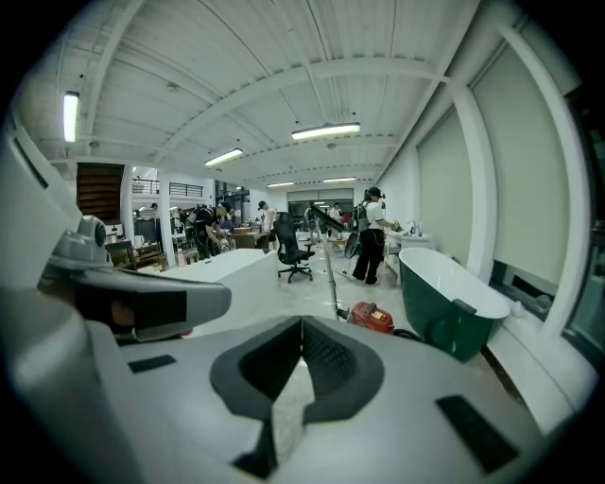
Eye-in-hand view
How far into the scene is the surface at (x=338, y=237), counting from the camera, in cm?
402.8 cm, roughly.
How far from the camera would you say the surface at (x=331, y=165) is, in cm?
I'd say 455.3 cm.
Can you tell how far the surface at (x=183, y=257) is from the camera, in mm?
I'd estimate 1301 mm.
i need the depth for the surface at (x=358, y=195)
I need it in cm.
It's about 479.7 cm away.
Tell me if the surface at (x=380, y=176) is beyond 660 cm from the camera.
No.
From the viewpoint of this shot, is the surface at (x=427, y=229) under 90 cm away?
No.
